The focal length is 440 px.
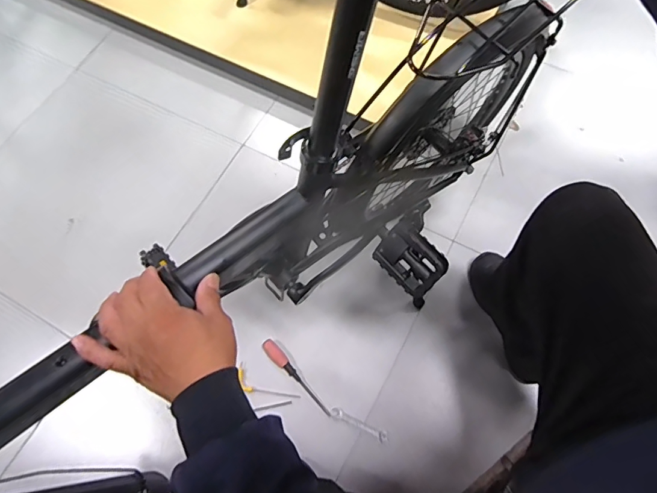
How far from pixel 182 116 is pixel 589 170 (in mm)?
1071

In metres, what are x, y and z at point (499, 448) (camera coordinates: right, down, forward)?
(0.329, 0.385, 0.832)

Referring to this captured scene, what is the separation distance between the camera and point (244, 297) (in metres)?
0.948

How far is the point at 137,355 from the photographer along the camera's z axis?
0.434m

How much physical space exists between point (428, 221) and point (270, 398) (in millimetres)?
506

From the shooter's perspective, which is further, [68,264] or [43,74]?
[43,74]

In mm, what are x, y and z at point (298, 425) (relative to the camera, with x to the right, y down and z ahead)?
(-56, 354, 899)

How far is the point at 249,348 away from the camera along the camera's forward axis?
952 mm

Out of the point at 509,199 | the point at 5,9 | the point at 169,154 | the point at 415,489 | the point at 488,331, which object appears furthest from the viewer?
the point at 5,9

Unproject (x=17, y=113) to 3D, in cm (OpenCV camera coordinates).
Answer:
(-82.0, -35.5, 124.1)

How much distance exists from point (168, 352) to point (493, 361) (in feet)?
2.310

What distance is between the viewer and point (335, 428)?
0.902 metres

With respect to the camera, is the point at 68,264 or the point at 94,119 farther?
the point at 94,119

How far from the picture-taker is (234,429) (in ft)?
1.253

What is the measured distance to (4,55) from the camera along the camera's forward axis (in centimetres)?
129.6

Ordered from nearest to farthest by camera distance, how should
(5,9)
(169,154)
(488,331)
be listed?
1. (488,331)
2. (169,154)
3. (5,9)

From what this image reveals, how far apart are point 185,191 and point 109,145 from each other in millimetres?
231

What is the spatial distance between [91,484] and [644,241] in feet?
2.395

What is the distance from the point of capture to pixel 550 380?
0.539 meters

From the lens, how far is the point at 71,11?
1.278 m

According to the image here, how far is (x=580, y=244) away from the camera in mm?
511

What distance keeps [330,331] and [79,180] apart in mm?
725

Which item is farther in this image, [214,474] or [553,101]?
[553,101]
